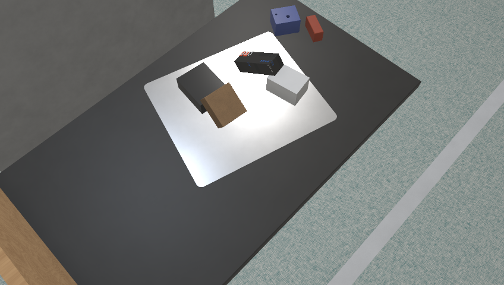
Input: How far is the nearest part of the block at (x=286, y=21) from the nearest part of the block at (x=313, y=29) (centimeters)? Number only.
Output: 2
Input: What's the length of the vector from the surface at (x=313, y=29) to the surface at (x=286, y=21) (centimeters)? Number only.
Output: 8
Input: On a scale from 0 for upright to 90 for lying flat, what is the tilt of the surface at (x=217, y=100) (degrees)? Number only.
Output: 57
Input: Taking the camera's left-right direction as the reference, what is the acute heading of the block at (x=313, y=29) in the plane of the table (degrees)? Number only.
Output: 74
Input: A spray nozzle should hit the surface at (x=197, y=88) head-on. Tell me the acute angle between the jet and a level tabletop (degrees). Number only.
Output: 90
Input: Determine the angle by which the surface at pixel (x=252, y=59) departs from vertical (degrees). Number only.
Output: 60
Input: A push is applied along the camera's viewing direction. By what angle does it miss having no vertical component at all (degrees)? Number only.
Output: 61
